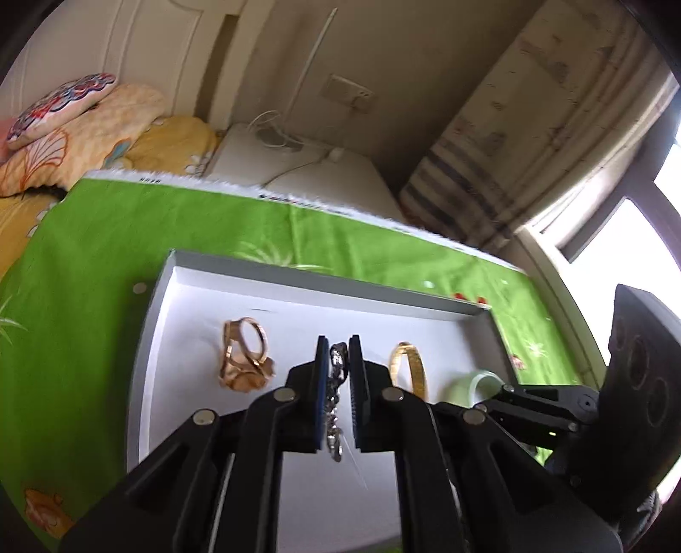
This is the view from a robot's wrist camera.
What's the distance to pixel x=303, y=341 from the camera position? 172 millimetres
Locate the grey tray with one point. x=323, y=289
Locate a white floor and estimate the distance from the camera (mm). I can't answer that: there isn't a white floor in the photo.
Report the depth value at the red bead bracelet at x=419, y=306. This photo doesn't show any red bead bracelet.
Is the white nightstand at x=298, y=170 at less than 300 millimetres from the camera? True or false? false
Of pixel x=239, y=167 and pixel x=302, y=98, which is a longer way from the camera? pixel x=302, y=98
At what distance from the camera does the striped curtain at x=490, y=170 appear? 619 millimetres
